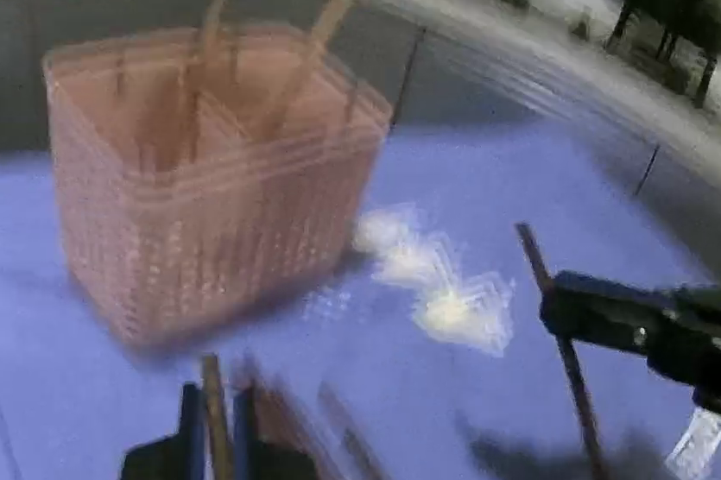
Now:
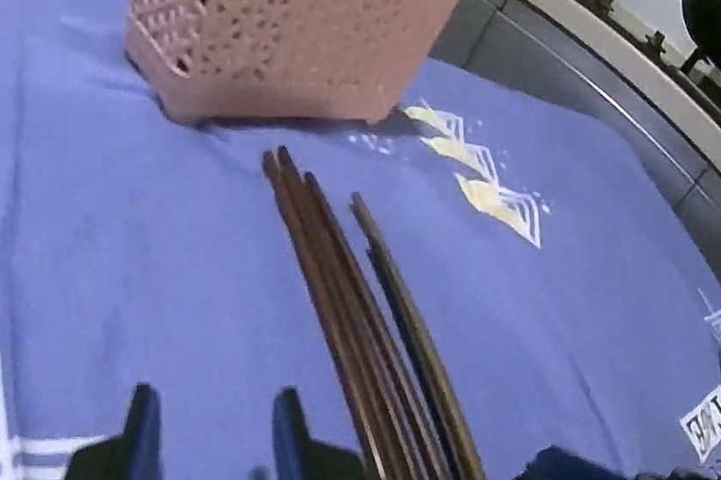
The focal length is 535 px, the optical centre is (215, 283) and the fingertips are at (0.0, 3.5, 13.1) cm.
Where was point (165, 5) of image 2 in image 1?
[95, 253]
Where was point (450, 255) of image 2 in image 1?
[421, 408]
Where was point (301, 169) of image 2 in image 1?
[268, 374]
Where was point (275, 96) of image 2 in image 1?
[226, 302]
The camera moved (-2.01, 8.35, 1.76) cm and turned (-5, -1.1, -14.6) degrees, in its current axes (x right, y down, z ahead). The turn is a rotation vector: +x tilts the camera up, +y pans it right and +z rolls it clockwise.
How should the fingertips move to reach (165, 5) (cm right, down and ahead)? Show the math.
Same point in image 1: (95, 253)
Lens distortion: too large to triangulate
Depth by eye ≈ 22.7 cm
Right of the camera ≈ -2.4 cm
Down from the camera ≈ -13.1 cm
Offset = (right, down, depth) - fingertips = (-2.4, -13.1, 22.7) - (0.0, 3.5, 13.1) = (-2.4, -16.6, 9.6) cm
If I closed now, would that point be between the fingertips? no
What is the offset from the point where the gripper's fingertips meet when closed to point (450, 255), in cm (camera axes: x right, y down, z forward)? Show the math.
Same point in image 1: (421, 408)
Lens distortion: too large to triangulate
Depth by eye ≈ 25.1 cm
Right of the camera ≈ 11.8 cm
Down from the camera ≈ -1.4 cm
Offset = (right, down, depth) - fingertips = (11.8, -1.4, 25.1) - (0.0, 3.5, 13.1) = (11.8, -4.9, 12.0) cm
If I closed now, would that point be between the fingertips? no
